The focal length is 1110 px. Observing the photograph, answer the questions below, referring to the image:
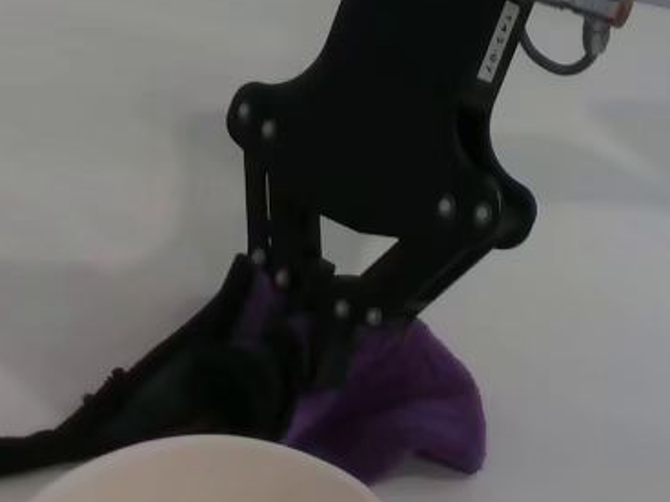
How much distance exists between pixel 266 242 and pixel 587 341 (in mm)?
158

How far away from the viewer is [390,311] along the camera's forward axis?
30.0 cm

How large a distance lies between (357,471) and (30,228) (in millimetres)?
166

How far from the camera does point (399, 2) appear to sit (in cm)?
28.0

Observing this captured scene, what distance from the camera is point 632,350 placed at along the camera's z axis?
41.9cm

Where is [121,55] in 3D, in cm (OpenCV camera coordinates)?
(-10.8, -9.9, 56.0)

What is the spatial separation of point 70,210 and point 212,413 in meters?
0.145

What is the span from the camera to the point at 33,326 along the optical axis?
1.220 feet

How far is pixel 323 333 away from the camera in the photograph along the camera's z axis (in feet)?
1.024

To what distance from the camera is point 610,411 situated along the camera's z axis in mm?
386

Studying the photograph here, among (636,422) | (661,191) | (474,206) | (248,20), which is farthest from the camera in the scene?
(248,20)

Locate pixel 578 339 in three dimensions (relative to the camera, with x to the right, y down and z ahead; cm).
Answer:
(9.1, 3.3, 41.9)

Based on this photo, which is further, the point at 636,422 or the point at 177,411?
the point at 636,422

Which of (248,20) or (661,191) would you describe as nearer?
(661,191)

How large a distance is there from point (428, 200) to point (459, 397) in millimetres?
96

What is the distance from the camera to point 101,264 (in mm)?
407

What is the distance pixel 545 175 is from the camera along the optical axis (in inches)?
20.76

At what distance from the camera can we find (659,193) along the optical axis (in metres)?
0.533

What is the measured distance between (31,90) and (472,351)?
24.6 cm

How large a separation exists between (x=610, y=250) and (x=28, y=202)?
244 mm

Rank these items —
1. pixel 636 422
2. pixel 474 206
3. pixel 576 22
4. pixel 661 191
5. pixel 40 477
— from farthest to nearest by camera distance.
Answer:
pixel 576 22
pixel 661 191
pixel 636 422
pixel 40 477
pixel 474 206

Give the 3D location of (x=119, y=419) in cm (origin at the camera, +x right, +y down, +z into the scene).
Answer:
(-6.3, 4.9, 32.4)

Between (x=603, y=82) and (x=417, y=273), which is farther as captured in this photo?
(x=603, y=82)
